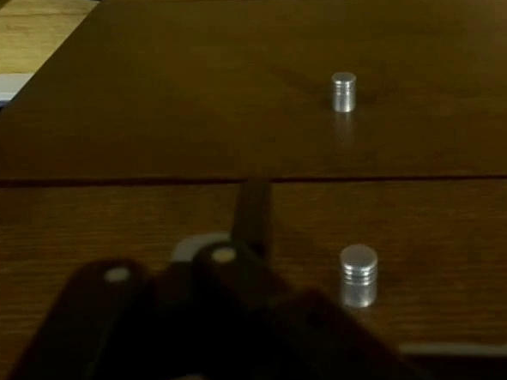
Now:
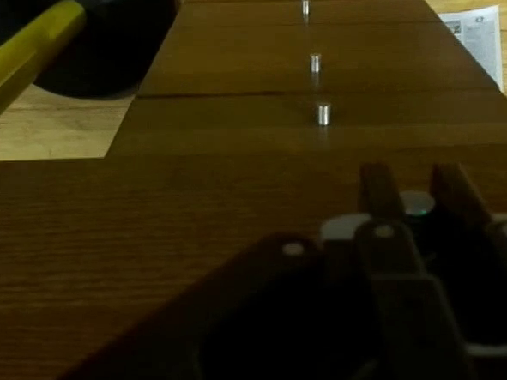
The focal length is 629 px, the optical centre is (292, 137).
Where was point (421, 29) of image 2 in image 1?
out of view
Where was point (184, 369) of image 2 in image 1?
on the gripper
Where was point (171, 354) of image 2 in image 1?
on the gripper
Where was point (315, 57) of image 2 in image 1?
out of view
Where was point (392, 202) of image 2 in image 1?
on the gripper
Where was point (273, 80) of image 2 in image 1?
out of view
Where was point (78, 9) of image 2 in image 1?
out of view
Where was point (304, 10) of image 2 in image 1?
out of view
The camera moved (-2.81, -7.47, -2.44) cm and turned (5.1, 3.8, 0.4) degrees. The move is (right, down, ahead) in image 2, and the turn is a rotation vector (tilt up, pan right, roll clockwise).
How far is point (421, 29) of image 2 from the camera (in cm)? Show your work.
Match in image 1: out of view, so can't triangulate
Estimated depth ≈ 78.2 cm
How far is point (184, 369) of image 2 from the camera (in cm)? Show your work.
Match in image 1: it moves with the camera, so can't triangulate
Estimated depth ≈ 9.0 cm
